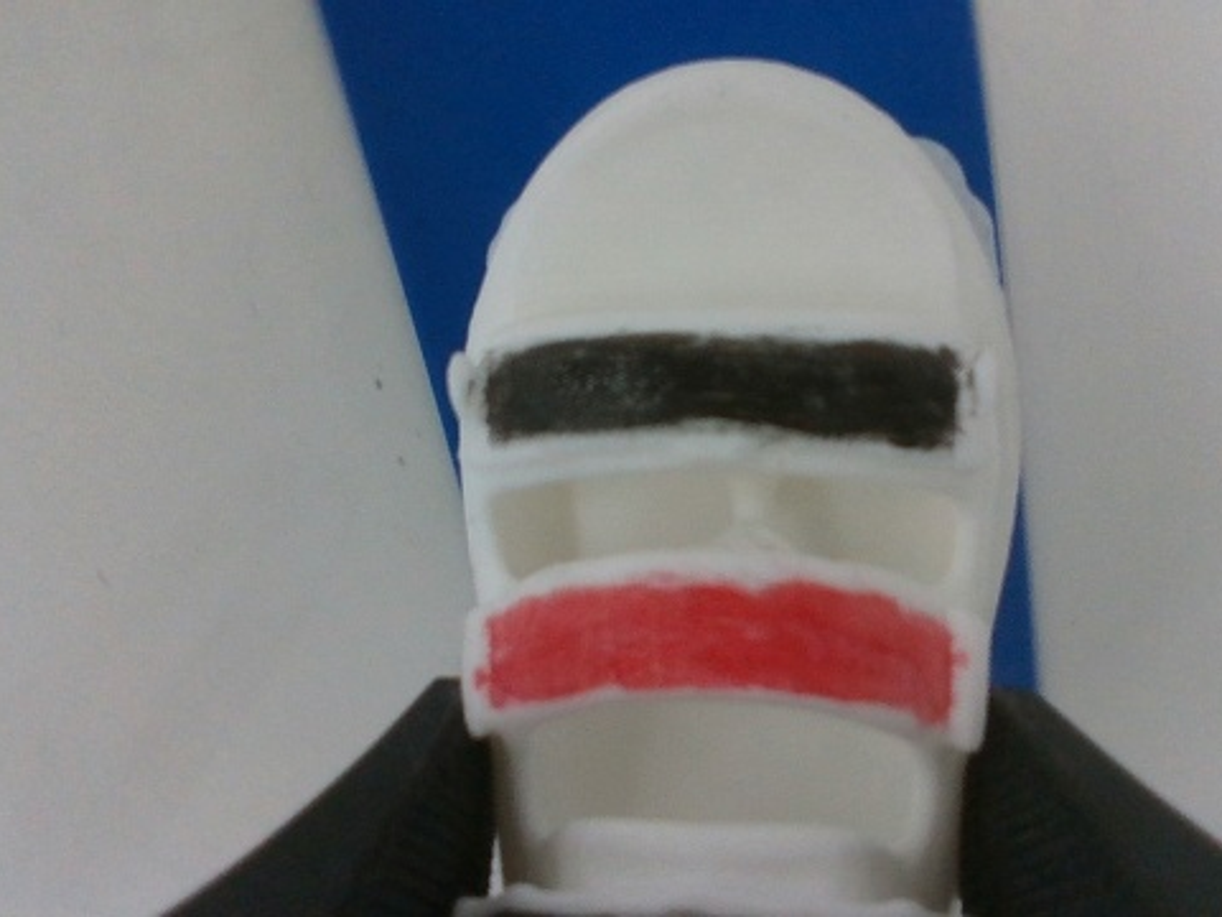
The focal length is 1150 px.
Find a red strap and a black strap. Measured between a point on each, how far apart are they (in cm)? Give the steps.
Red strap: pixel (719, 648), depth: about 9.0 cm
Black strap: pixel (721, 390), depth: about 9.5 cm
Offset across the image: about 2.1 cm
Depth offset = 9.5 - 9.0 = 0.5 cm
Distance = sqrt(offset across the image^2 + depth offset^2) = sqrt(2.1^2 + 0.5^2) = 2.2 cm
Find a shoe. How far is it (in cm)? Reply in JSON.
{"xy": [729, 510], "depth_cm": 9.5}
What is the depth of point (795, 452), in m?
0.10
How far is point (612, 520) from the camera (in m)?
0.10
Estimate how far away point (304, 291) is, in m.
0.17
